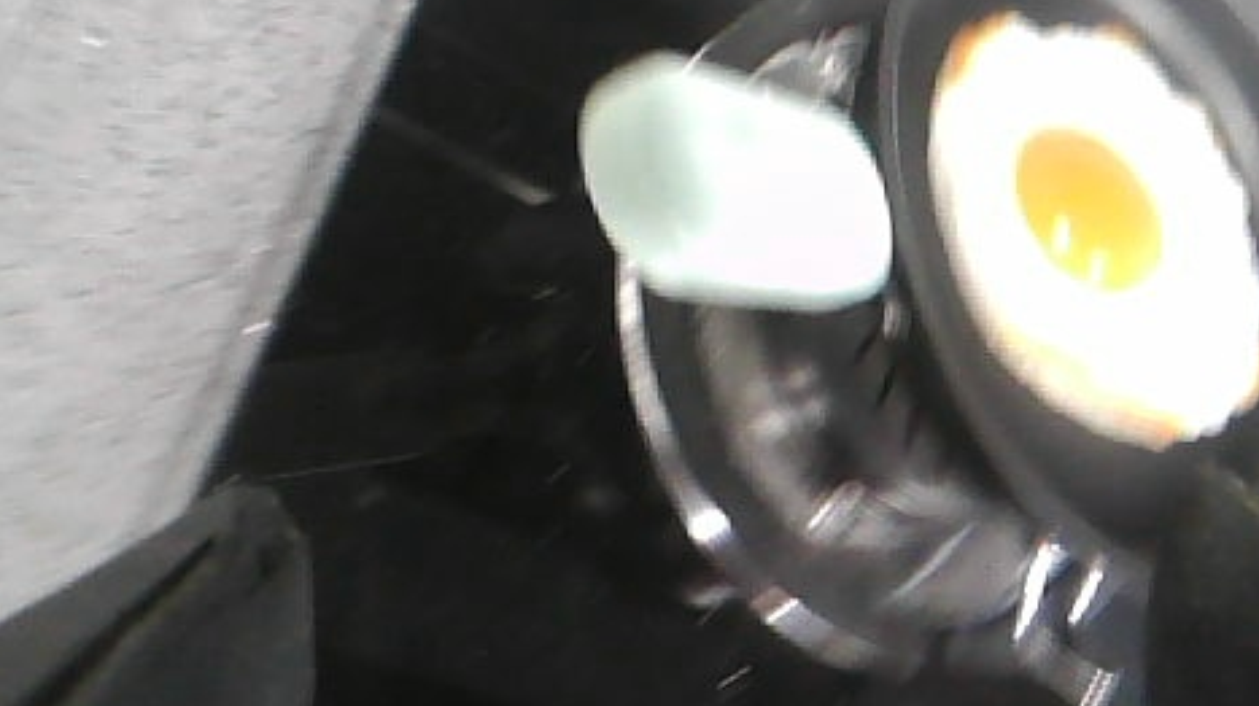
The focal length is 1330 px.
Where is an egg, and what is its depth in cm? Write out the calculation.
Pixel: (1087, 198)
Endpoints: (1039, 28), (1163, 449)
Size in the image = sqrt((1163 - 1039)**2 + (449 - 28)**2) = 439 px
Actual size ~ 10.1 cm
Distance from the camera = focal length * actual size / size in the image = 1330 * 10.1 / 439 = 30.6 cm
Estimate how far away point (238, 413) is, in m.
0.25
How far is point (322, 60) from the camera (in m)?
0.27
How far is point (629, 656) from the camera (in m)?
0.28
